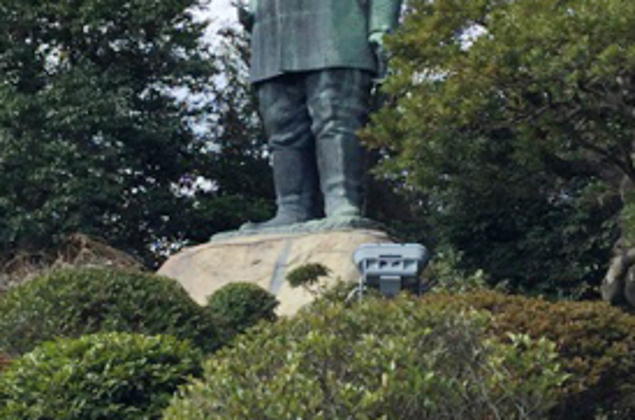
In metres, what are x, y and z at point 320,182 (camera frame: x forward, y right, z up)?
(12.85, 0.03, 0.27)

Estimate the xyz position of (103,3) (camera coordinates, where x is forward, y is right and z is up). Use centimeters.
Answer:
(1801, -288, 277)

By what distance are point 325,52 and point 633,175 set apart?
308cm

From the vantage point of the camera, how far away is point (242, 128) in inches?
788

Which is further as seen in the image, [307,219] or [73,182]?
[73,182]

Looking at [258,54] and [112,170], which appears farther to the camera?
[112,170]

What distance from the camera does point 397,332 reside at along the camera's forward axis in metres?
5.57

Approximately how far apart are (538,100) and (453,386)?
721cm

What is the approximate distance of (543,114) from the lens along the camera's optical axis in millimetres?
11932

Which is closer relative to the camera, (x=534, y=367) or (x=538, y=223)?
(x=534, y=367)

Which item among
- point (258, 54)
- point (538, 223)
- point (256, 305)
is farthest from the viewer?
point (538, 223)

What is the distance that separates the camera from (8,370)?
7580 mm

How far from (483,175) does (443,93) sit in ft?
8.70

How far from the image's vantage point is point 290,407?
16.1 ft

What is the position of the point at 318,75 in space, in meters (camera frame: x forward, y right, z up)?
(12.53, 0.01, 1.26)

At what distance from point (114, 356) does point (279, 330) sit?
1929mm

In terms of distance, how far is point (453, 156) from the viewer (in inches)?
535

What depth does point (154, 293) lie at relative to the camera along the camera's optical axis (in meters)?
9.69

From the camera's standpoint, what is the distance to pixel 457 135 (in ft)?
42.5

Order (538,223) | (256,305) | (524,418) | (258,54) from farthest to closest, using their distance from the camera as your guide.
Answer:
1. (538,223)
2. (258,54)
3. (256,305)
4. (524,418)

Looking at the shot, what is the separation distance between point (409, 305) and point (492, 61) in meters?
5.94

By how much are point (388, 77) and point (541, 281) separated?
4236 millimetres

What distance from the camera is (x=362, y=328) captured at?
18.6 feet
